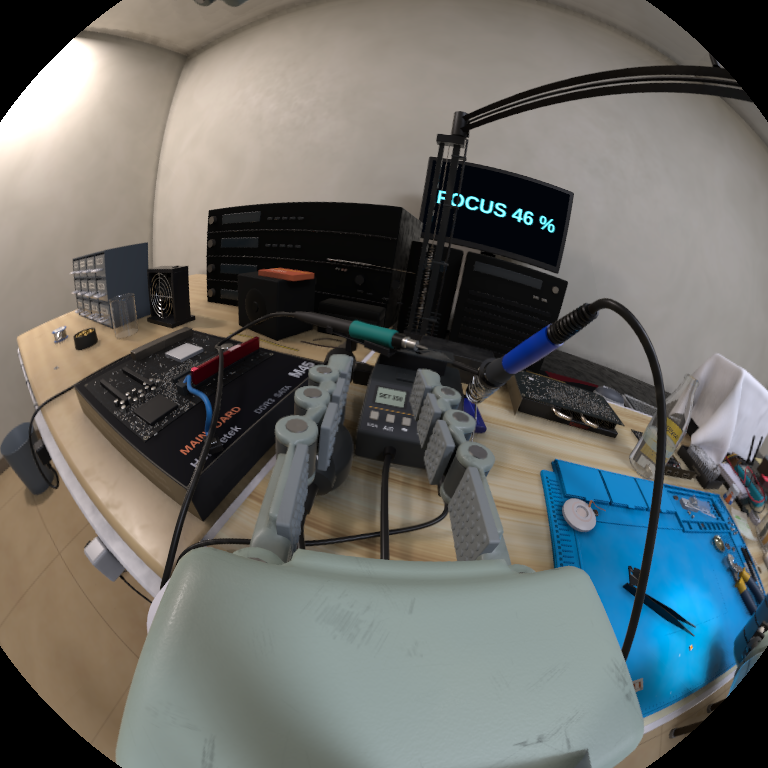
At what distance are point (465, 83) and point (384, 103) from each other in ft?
1.12

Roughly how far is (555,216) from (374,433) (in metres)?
0.88

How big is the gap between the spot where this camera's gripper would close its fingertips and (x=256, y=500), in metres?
0.14

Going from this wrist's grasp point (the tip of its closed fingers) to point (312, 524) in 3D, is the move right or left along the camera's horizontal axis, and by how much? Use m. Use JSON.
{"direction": "left", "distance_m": 0.054}

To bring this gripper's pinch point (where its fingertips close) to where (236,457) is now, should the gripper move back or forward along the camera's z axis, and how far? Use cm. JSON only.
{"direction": "forward", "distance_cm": 7.3}

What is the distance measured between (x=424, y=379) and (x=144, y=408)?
0.28 metres

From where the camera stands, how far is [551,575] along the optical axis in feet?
0.13

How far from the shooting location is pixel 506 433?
335mm

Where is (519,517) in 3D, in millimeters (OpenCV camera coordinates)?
(125, 123, 217)

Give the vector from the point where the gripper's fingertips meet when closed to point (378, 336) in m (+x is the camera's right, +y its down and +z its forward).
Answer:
(-0.005, -0.053, 0.123)

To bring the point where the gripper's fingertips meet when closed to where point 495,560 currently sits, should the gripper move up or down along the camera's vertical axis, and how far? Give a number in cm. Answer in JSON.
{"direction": "down", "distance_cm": 3.1}

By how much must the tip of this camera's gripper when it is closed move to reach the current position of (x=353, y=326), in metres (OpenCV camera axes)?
(-0.031, -0.066, 0.138)

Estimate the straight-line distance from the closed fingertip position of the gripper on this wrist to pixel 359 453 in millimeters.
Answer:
126

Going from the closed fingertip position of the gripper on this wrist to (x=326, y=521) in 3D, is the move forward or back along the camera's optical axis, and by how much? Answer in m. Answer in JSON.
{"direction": "forward", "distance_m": 0.047}

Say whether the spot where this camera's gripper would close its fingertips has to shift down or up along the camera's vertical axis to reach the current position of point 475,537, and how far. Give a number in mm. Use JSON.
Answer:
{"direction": "down", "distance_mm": 39}

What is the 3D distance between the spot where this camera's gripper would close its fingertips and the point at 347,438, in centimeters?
9.3

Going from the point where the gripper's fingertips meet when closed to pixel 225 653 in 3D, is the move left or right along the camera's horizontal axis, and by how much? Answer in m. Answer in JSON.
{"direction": "left", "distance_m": 0.020}

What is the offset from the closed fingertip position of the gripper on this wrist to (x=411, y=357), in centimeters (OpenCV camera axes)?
(2.9, -3.3, 13.5)

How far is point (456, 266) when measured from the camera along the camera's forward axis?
1.874 feet

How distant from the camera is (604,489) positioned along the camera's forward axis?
0.780 ft
